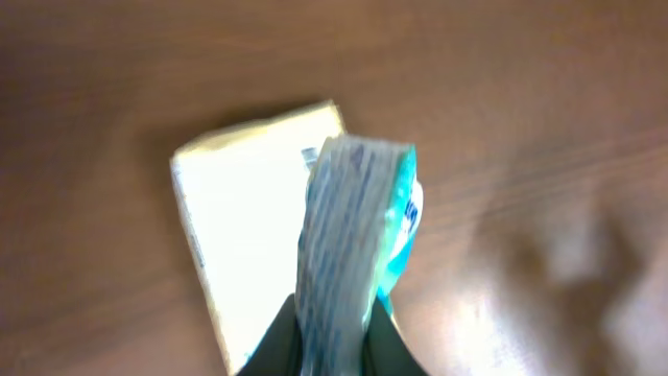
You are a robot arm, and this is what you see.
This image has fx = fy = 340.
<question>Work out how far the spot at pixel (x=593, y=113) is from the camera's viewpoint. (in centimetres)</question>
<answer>32.4</answer>
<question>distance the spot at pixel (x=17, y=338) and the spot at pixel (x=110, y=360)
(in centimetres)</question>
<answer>6.3</answer>
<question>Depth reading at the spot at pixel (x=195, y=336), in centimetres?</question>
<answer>25.9</answer>
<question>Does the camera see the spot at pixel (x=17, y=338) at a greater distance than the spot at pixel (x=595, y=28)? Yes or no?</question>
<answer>No.</answer>
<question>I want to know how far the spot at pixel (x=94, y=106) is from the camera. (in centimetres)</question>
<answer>24.7</answer>
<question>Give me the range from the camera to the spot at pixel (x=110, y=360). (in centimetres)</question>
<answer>24.8</answer>
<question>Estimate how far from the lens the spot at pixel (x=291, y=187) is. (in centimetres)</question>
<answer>23.2</answer>
